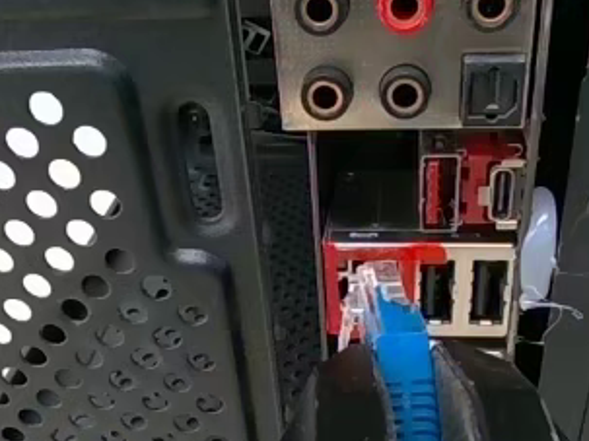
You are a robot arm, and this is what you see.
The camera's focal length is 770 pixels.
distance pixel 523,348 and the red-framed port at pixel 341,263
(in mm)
about 40 millimeters
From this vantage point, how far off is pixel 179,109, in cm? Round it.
about 12 centimeters
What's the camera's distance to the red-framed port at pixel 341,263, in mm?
about 133 millimeters
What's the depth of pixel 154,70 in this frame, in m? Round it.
about 0.12 meters
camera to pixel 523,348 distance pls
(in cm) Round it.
about 14 centimeters
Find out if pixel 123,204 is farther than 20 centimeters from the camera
nope
